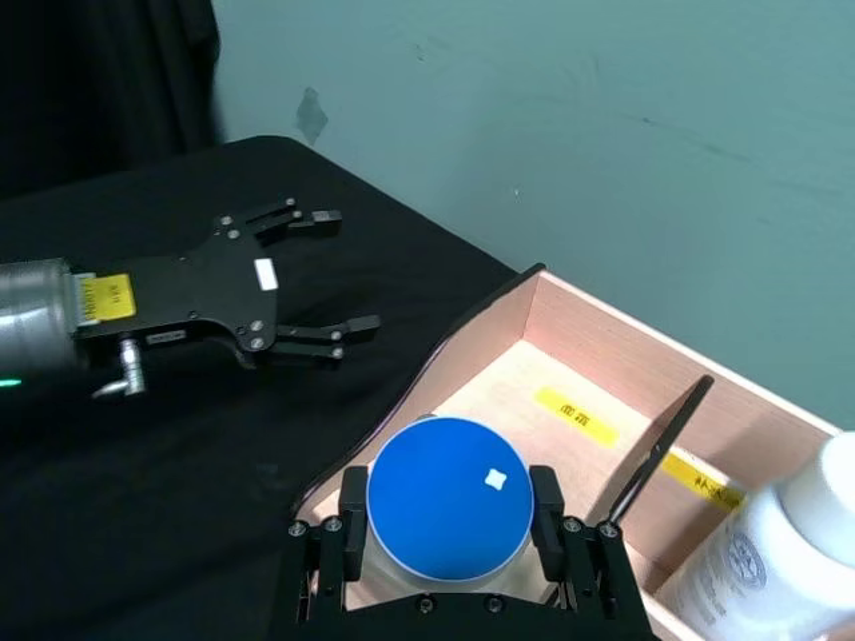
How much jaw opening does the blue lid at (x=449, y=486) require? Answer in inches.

Close to 1.6 in.

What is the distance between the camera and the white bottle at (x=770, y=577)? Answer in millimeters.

172 mm from the camera.

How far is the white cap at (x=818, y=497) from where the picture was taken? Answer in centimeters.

Close to 15.6 cm.

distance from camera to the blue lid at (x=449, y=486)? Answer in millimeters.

Close to 134 mm.

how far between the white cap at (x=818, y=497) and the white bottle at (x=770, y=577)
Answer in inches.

1.4 in

